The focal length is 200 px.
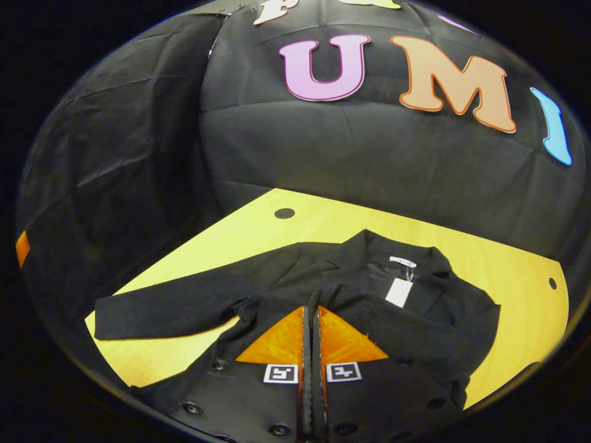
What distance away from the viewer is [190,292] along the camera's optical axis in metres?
0.30

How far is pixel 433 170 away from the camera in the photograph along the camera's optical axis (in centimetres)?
45.5

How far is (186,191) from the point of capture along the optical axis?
0.86m

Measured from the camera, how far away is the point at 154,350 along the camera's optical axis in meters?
0.19

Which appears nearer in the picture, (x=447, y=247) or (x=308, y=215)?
(x=447, y=247)

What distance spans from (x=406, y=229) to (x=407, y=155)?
0.777ft

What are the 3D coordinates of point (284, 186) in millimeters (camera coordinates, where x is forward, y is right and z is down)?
(757, -40, -151)

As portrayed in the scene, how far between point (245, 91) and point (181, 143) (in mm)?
375

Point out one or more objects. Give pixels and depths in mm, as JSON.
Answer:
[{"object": "white tag", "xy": [399, 293], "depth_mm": 281}, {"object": "black jacket", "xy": [298, 277], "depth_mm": 323}, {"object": "yellow table", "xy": [236, 236], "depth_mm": 477}]

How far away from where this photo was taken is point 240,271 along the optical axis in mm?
350

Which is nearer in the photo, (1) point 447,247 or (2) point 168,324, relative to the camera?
(2) point 168,324

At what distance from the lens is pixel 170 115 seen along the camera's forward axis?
60.1cm

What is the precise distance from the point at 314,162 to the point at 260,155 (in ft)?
0.74

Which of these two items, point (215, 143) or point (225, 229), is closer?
point (225, 229)

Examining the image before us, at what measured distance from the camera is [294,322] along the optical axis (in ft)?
0.37

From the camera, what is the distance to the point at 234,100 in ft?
2.12

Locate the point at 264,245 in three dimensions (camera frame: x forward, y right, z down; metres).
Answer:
(0.440, -0.068, 0.057)

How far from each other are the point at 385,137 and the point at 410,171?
0.432 ft
